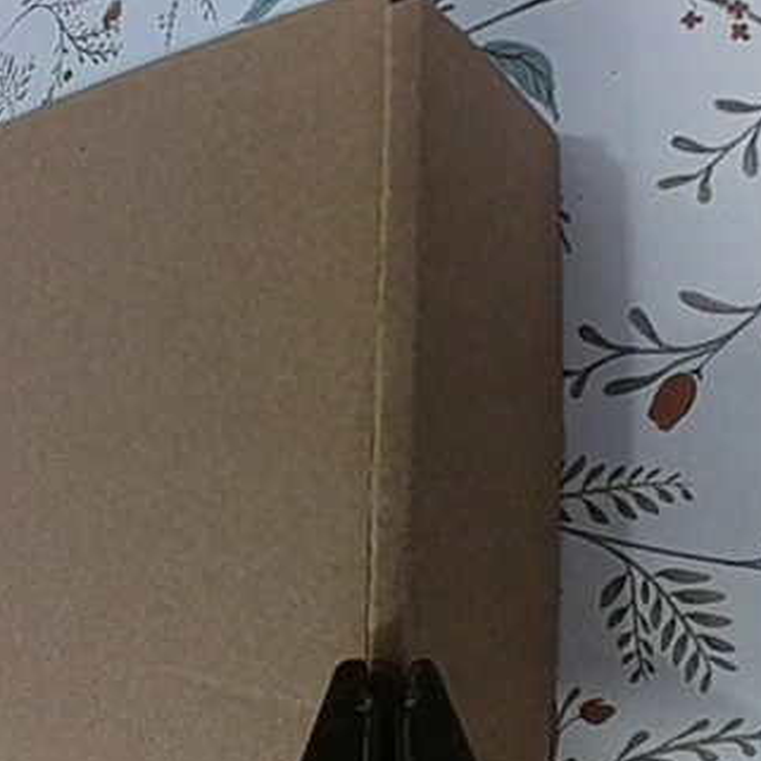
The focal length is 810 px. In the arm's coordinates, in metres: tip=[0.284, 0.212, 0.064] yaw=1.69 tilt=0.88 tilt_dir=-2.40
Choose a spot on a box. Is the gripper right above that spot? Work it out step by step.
Box: at (170, 412)
Spot straight below the gripper: (386, 693)
Gap right in the picture ≈ -0.041 m
Gap up in the picture ≈ 0.039 m
Picture right, in the arm's axes = (cos(yaw), sin(yaw)) = (cos(1.69), sin(1.69)) = (-0.119, 0.993)
Picture up, in the arm's axes = (-sin(yaw), cos(yaw)) = (-0.993, -0.119)
Move = gap right × picture right + gap up × picture up = -0.041 × (-0.119, 0.993) + 0.039 × (-0.993, -0.119) = (-0.034, -0.045) m
New position = tip + move = (0.284, 0.212) + (-0.034, -0.045) = (0.250, 0.167) m
Distance to move = √((-0.034)² + (-0.045)²) = 0.056 m
Lined up (within 0.02 m)? 0.056 ≥ 0.02, so no
